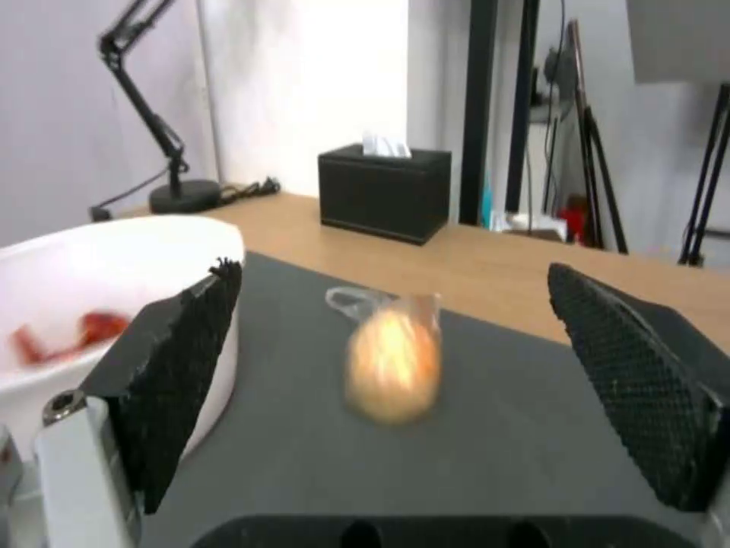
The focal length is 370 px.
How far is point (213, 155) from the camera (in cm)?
90.3
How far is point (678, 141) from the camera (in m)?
2.11
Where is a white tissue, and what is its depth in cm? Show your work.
Location: (376, 145)
Endpoints: (363, 143), (407, 147)
Apparent size = sqrt((407 - 363)^2 + (147 - 143)^2) = 44 px
Actual size: about 7.9 cm
Depth = focal length * actual size / apparent size = 370 * 7.9 / 44 = 66.4 cm
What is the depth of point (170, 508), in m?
0.25
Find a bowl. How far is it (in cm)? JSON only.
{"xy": [118, 265], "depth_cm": 35.5}
